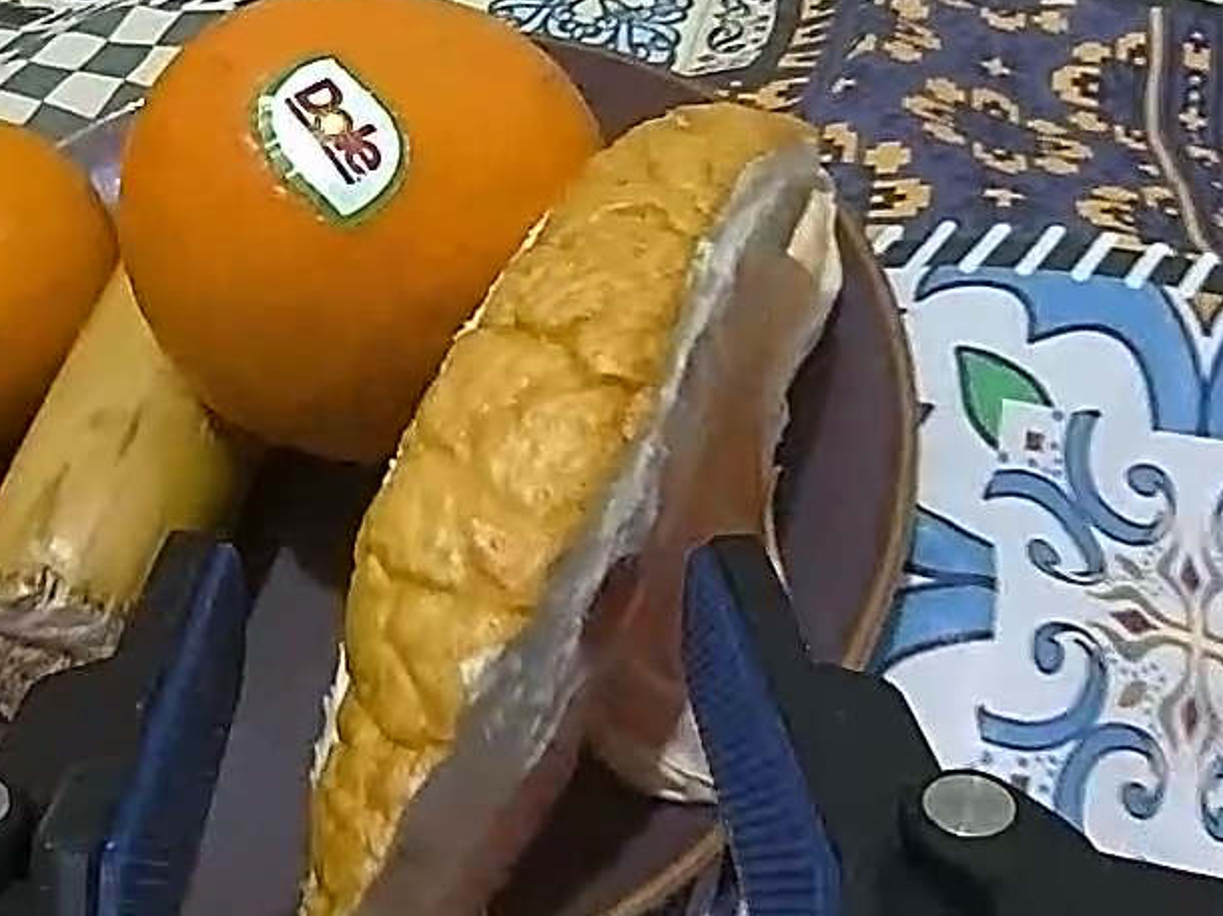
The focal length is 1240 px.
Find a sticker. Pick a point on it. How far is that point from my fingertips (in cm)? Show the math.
Where the fingertips would meet: at (460, 616), depth ≈ 12.9 cm
Sticker: at (327, 133), depth ≈ 13.7 cm
Forward = object depth − fingertip depth = 13.7 − 12.9 = 0.8 cm
Right of the fingertips ≈ -1.5 cm
Down from the fingertips ≈ -5.2 cm
Distance = √(forward² + right² + down²) = √(0.8² + (-1.5)² + (-5.2)²) = 5.5 cm
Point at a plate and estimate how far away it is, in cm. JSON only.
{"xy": [616, 848], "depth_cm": 13.4}
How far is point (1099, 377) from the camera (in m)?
0.18
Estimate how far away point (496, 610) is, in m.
0.10
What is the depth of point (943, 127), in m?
0.24
